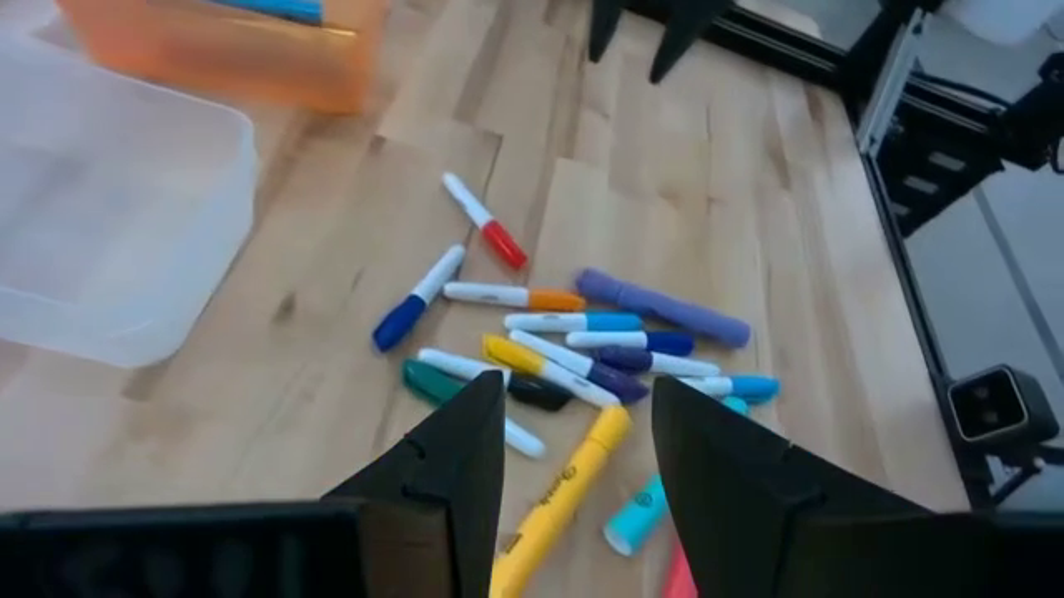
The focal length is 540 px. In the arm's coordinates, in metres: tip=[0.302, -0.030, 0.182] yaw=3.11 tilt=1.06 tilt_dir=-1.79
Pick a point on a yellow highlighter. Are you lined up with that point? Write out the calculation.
Yellow highlighter: at (504, 351)
Going straight down, the gripper lands at: (442, 579)
Error right in the image ~ 0.019 m
Error up in the image ~ 0.115 m
Image right, in the arm's axes = (cos(yaw), sin(yaw)) = (cos(3.11), sin(3.11)) = (-1.000, 0.032)
Image up, in the arm's axes = (-sin(yaw), cos(yaw)) = (-0.032, -1.000)
Move = error right * image right + error up * image up = 0.019 * (-1.000, 0.032) + 0.115 * (-0.032, -1.000) = (-0.023, -0.114) m
Goal = tip + move = (0.302, -0.030) + (-0.023, -0.114) = (0.279, -0.144) m
Length of the move = sqrt((-0.023)**2 + (-0.114)**2) = 0.116 m
Lined up (within 0.02 m)? 0.116 >= 0.02, so no
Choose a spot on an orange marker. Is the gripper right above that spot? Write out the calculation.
Orange marker: at (544, 299)
Going straight down, the gripper lands at: (442, 579)
Error right in the image ~ 0.042 m
Error up in the image ~ 0.156 m
Image right, in the arm's axes = (cos(yaw), sin(yaw)) = (cos(3.11), sin(3.11)) = (-1.000, 0.032)
Image up, in the arm's axes = (-sin(yaw), cos(yaw)) = (-0.032, -1.000)
Move = error right * image right + error up * image up = 0.042 * (-1.000, 0.032) + 0.156 * (-0.032, -1.000) = (-0.047, -0.155) m
Goal = tip + move = (0.302, -0.030) + (-0.047, -0.155) = (0.255, -0.185) m
Length of the move = sqrt((-0.047)**2 + (-0.155)**2) = 0.162 m
Lined up (within 0.02 m)? 0.162 >= 0.02, so no
